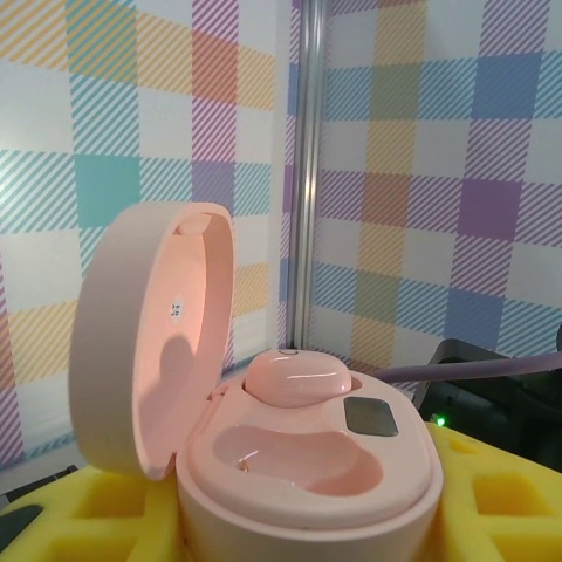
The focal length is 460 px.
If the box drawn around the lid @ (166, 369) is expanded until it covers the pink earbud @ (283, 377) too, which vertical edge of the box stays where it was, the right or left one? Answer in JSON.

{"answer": "left"}

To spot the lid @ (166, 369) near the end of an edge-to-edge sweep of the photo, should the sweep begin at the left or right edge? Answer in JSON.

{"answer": "right"}

